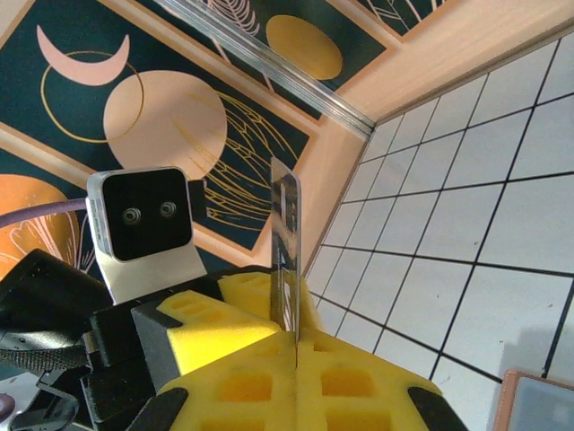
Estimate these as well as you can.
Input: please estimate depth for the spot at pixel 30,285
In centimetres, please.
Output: 19.9
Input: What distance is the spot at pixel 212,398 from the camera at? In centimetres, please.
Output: 6.1
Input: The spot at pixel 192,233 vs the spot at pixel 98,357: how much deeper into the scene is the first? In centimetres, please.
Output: 3.9
